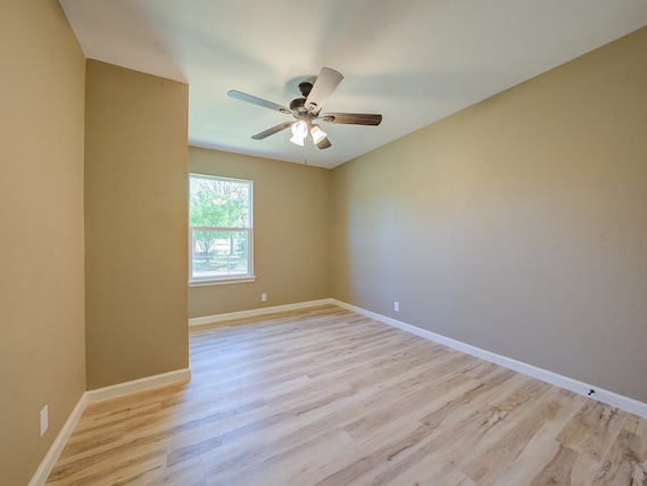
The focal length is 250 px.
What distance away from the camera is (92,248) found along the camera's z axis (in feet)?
5.98

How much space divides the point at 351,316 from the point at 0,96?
388 centimetres

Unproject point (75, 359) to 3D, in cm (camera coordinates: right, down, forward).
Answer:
(-165, 77, 165)

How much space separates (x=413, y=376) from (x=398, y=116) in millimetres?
2653

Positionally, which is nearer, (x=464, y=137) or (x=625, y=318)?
(x=625, y=318)

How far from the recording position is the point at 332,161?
4340 mm

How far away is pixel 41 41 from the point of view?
49.6 inches

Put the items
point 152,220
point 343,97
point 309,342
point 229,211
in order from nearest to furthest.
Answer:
point 152,220
point 343,97
point 309,342
point 229,211

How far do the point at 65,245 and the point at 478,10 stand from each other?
2.88m

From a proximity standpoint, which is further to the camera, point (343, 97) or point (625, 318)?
point (343, 97)

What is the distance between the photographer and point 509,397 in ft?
6.44

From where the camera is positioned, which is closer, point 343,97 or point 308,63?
point 308,63

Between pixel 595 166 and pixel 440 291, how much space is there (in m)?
1.68

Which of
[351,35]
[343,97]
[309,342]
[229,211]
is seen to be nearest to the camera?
[351,35]

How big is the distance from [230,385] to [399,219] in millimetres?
2731

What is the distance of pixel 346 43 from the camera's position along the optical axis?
1778 mm

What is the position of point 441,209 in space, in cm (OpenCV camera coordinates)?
(136, -38, 296)

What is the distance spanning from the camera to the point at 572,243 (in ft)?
6.69

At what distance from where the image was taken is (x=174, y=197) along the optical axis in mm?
2096

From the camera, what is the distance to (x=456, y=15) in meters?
1.58

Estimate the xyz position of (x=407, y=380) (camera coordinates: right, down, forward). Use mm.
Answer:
(716, 1179, 2192)

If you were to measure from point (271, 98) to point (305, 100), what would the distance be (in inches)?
21.7

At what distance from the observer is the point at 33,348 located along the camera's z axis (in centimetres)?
118
